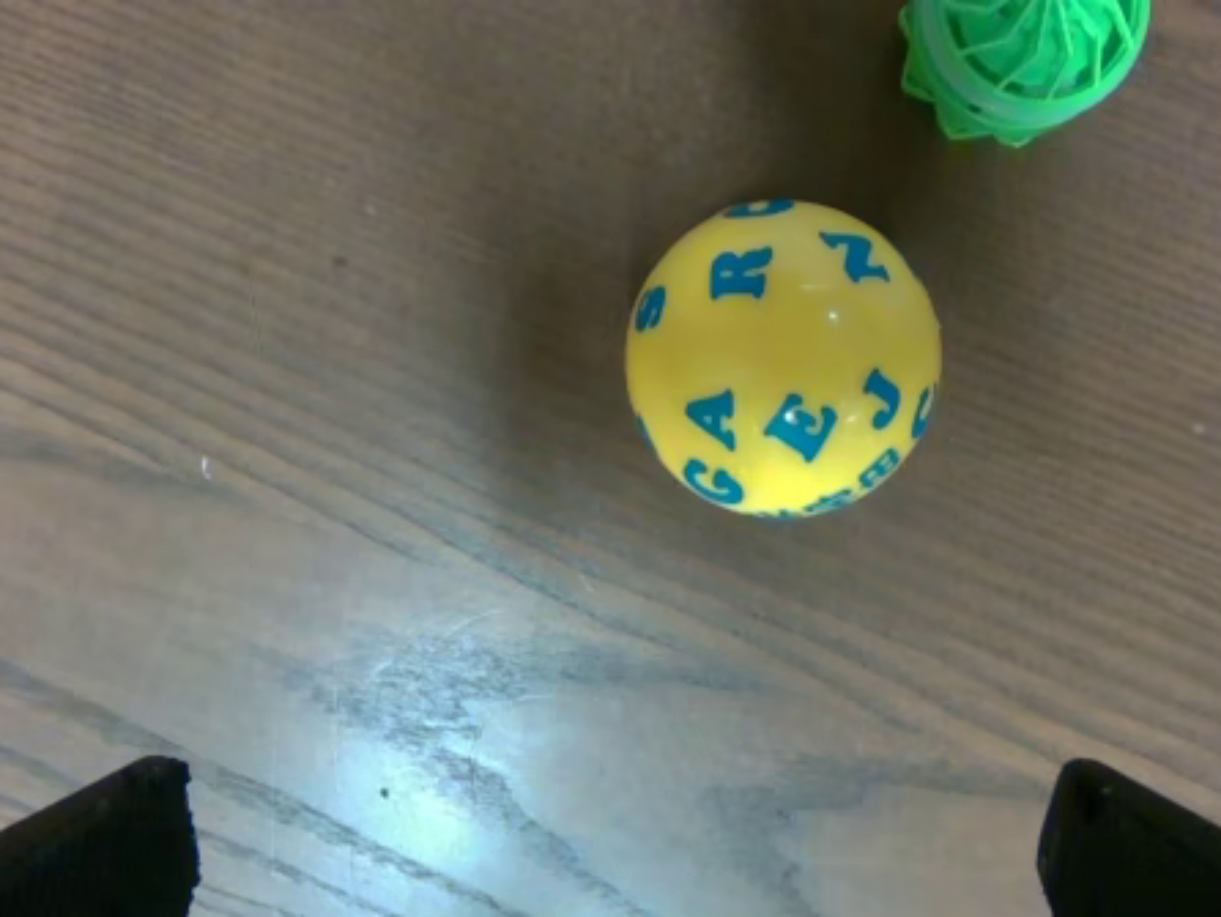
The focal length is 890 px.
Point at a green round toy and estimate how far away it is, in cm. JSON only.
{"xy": [1017, 64], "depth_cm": 19.6}
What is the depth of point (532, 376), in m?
0.224
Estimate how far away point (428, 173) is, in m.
0.222
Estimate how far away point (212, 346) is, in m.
0.224
